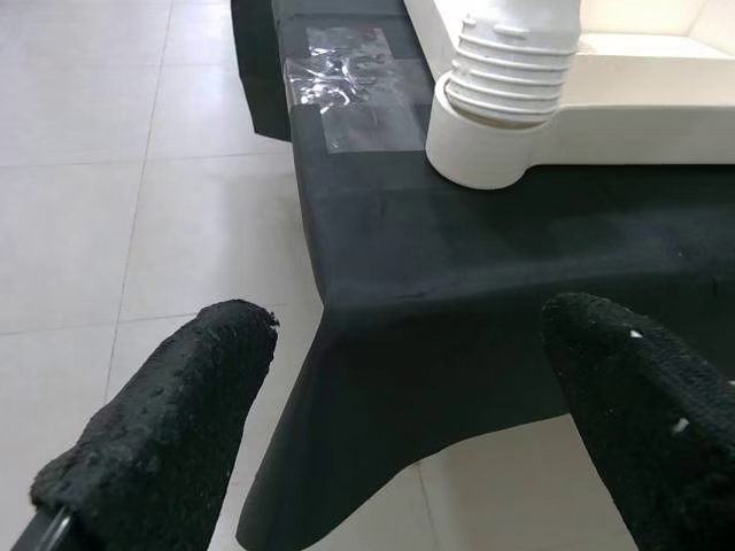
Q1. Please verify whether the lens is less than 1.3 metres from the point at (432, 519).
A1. Yep.

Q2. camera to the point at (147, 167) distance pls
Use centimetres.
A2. 114.3 centimetres.

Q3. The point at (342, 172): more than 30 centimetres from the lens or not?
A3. Nope.

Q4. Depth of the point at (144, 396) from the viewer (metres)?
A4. 0.063 metres.

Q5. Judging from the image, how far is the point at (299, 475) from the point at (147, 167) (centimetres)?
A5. 111.5 centimetres.

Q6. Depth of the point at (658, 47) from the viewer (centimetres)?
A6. 38.9 centimetres.

